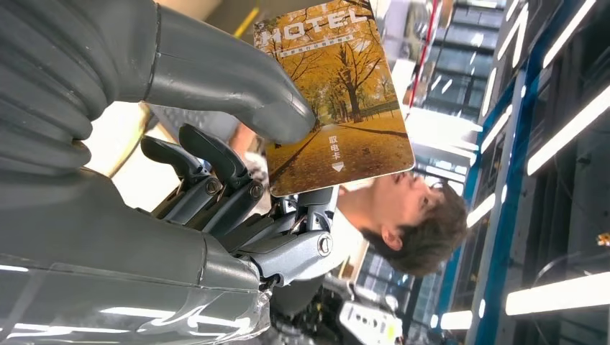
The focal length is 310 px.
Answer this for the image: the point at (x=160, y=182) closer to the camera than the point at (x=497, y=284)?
yes
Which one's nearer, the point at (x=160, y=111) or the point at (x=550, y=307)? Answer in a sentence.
The point at (x=160, y=111) and the point at (x=550, y=307) differ in depth, and the closer of them is the point at (x=160, y=111).
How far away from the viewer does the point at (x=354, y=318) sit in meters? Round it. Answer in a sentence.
In camera coordinates, the point at (x=354, y=318) has a depth of 1.8 meters.
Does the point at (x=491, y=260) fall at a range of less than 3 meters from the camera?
no
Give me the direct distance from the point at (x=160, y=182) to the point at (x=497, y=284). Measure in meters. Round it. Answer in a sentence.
The vector from the point at (x=160, y=182) to the point at (x=497, y=284) has a length of 4.1 meters.
